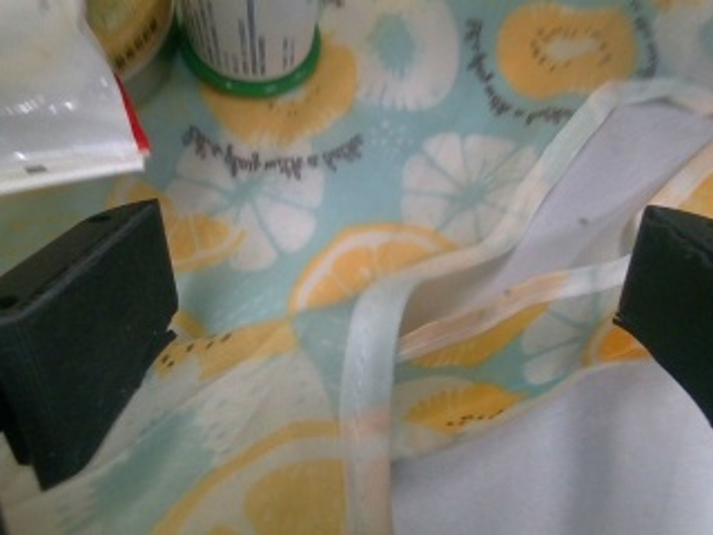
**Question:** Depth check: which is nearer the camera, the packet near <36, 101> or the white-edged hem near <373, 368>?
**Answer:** packet

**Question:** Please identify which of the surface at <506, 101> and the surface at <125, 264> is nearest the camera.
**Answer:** surface at <125, 264>

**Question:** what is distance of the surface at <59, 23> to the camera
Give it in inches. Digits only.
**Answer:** 3.3

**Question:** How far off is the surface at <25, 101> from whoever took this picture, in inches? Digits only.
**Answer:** 3.3

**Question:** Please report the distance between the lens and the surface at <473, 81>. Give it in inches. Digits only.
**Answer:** 5.9

